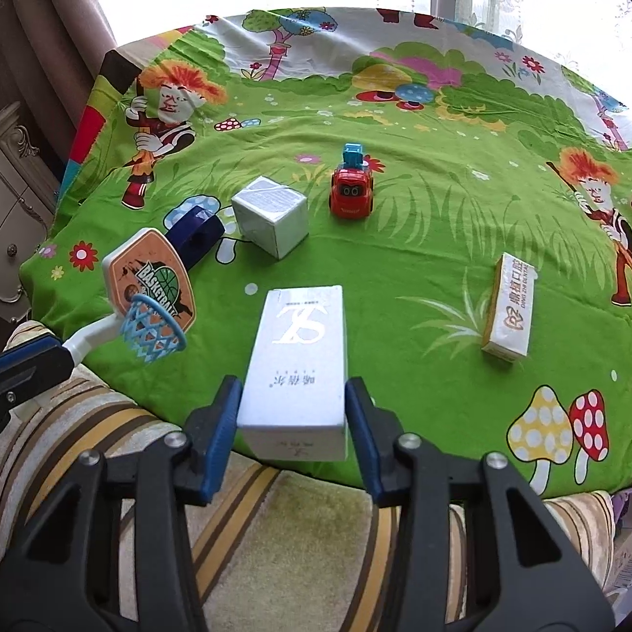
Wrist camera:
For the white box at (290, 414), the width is 1.6 inches.
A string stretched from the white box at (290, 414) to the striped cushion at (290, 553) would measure 2.4 inches.
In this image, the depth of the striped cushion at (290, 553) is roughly 3.5 inches.
